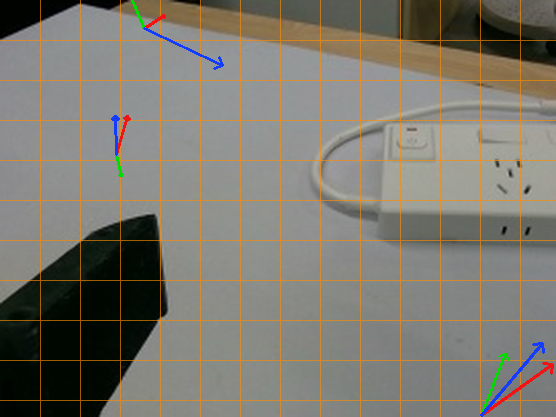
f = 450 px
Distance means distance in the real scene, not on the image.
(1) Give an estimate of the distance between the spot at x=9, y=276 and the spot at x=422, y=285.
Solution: Just about 249 millimeters.
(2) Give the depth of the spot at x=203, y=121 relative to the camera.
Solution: Around 387 millimeters.
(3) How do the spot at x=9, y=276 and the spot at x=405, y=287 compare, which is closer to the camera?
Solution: Going with the spot at x=405, y=287.
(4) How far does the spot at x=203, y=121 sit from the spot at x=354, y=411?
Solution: I get 270 millimeters.
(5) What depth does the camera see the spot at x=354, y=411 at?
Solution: 196 millimeters from the camera.
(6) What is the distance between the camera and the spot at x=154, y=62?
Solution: 483 millimeters or so.
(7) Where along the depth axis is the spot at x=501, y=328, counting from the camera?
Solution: That's 210 millimeters.
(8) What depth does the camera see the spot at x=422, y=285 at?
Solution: Approximately 235 millimeters.
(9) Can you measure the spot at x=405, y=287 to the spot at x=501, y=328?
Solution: The distance is about 52 millimeters.
